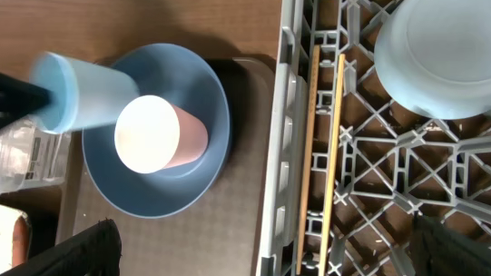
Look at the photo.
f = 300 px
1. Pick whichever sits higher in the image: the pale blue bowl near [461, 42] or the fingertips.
The pale blue bowl near [461, 42] is higher in the image.
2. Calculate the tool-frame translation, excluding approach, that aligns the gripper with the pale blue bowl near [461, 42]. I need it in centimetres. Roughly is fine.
Shift 14 centimetres right and 5 centimetres up.
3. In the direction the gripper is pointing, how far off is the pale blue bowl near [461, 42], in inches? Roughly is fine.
The pale blue bowl near [461, 42]: 6 inches.
